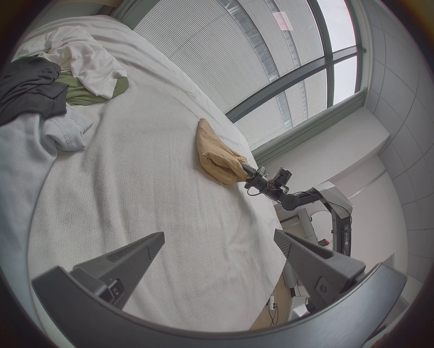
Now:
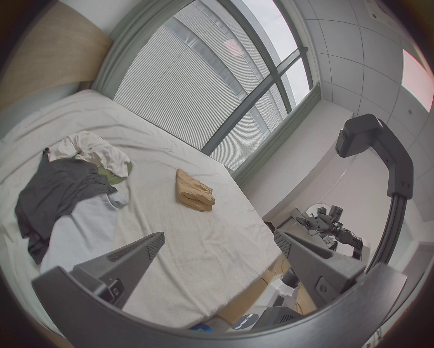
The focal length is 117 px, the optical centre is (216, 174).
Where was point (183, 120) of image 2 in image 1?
[214, 71]
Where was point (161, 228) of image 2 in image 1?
[154, 222]
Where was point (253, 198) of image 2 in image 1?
hidden
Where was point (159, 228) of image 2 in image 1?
[148, 220]
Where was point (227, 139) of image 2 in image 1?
[259, 110]
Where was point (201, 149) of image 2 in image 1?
[225, 113]
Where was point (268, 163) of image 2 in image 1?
[292, 152]
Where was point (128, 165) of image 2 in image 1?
[120, 82]
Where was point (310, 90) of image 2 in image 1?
[354, 93]
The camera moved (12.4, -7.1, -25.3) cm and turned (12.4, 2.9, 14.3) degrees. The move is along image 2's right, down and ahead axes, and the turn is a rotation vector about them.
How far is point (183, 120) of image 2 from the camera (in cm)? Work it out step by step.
In image 1: (214, 71)
Lens distortion: too large to triangulate
Estimated depth: about 133.0 cm
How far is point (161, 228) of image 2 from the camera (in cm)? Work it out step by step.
In image 1: (154, 222)
Lens distortion: too large to triangulate
Estimated depth: about 38.2 cm
